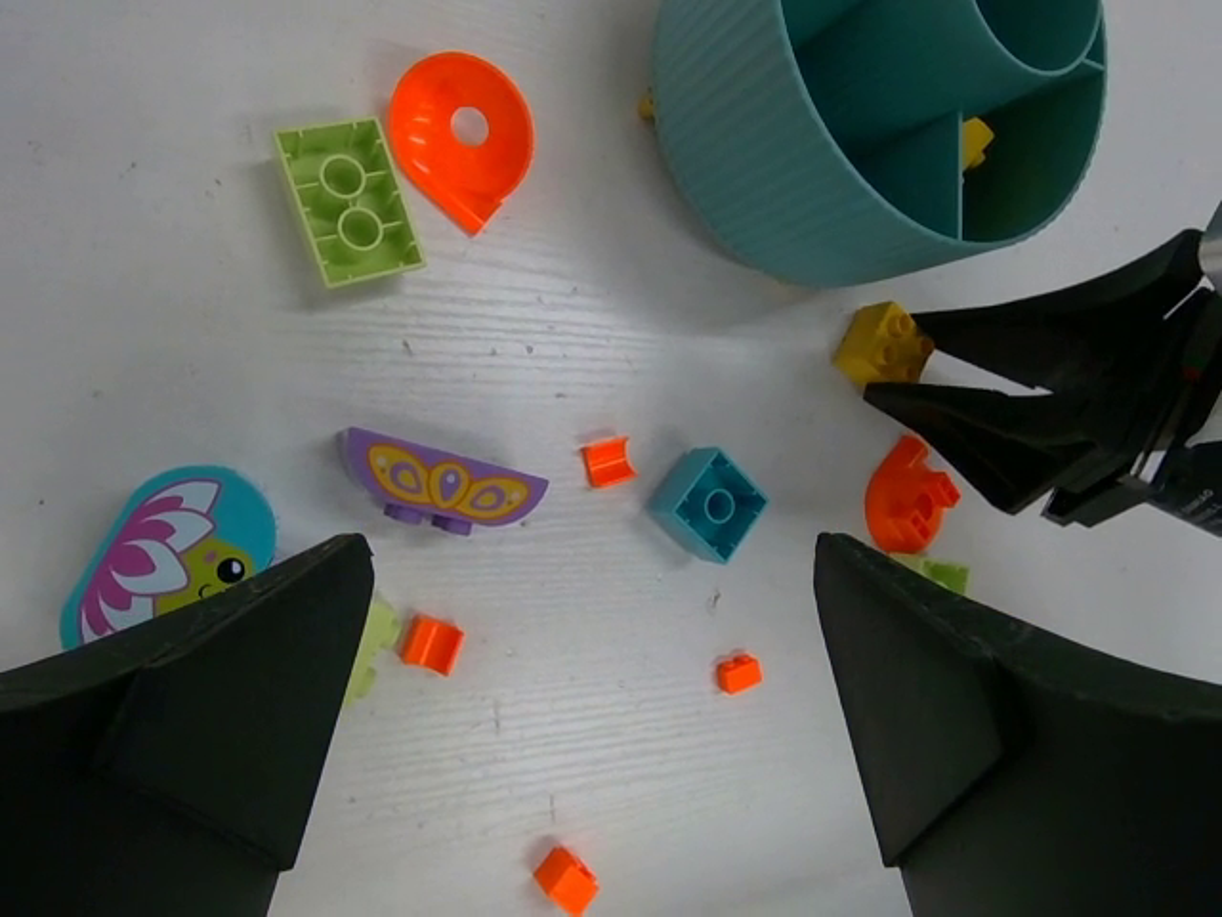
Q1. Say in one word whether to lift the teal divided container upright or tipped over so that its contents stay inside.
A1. Upright

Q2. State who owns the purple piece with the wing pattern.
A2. Can't tell from the photo.

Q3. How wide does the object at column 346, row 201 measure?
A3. 31 millimetres

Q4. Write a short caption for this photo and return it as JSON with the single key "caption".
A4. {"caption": "Colorful toy bricks scattered on a pale surface as a black gripper reaches in near a teal organizer"}

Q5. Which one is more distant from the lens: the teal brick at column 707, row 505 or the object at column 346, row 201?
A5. the teal brick

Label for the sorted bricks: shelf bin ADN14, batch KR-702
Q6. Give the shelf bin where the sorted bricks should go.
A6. Shelf bin ADN14

